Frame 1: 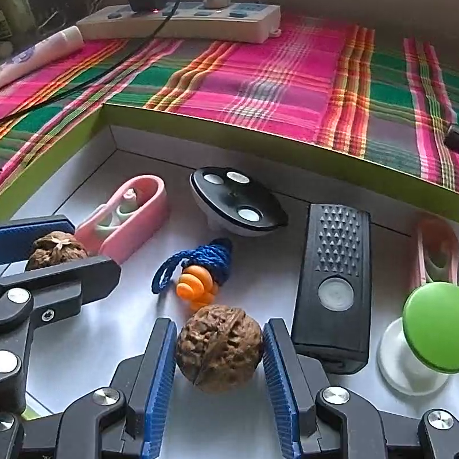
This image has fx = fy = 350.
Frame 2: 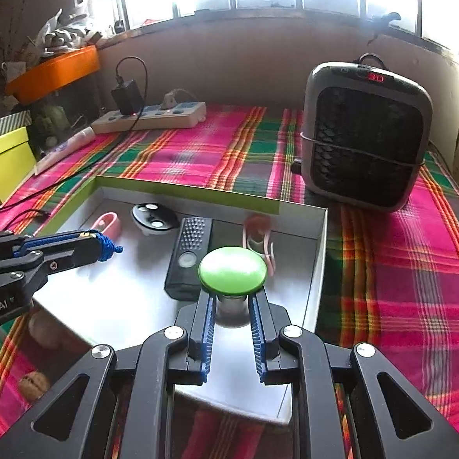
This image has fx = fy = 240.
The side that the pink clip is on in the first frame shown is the left.
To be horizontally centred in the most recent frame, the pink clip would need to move right.
